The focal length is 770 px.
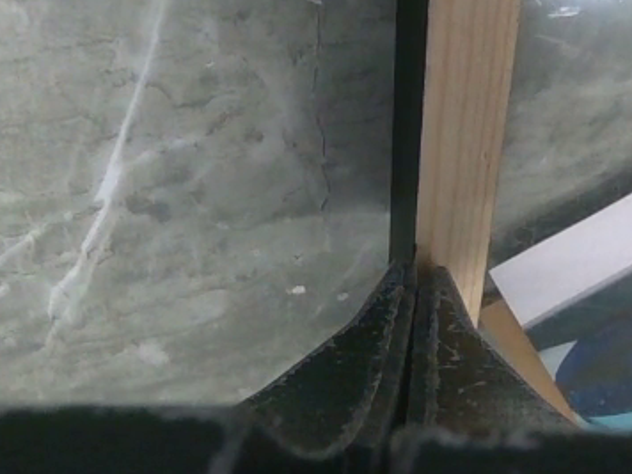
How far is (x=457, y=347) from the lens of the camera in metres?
0.099

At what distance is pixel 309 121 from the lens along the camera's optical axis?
0.473 feet

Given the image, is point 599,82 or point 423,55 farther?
point 599,82

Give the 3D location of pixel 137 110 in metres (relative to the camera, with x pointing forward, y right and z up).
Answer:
(0.137, -0.030, 0.022)

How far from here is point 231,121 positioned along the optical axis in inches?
5.57

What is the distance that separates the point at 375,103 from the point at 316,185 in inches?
0.83

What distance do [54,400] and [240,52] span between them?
0.094 m

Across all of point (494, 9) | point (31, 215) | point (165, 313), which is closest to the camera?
point (494, 9)

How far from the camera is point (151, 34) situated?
0.128 m

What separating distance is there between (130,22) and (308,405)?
0.073m

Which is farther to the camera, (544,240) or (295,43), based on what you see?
(544,240)

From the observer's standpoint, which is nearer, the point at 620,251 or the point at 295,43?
the point at 295,43

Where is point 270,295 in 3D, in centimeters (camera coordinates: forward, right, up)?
(17.3, -0.9, -1.3)

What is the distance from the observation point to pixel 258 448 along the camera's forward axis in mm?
39

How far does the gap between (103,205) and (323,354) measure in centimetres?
6.7

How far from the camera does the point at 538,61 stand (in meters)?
0.144

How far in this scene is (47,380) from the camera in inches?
6.98

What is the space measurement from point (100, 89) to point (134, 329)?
59 mm

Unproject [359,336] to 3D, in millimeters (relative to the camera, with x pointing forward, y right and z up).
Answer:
(105, 6, -13)

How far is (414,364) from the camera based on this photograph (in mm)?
94

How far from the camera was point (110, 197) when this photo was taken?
0.486 ft

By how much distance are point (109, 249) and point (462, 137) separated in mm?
71

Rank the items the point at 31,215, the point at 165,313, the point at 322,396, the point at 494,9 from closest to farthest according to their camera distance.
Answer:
the point at 322,396, the point at 494,9, the point at 31,215, the point at 165,313
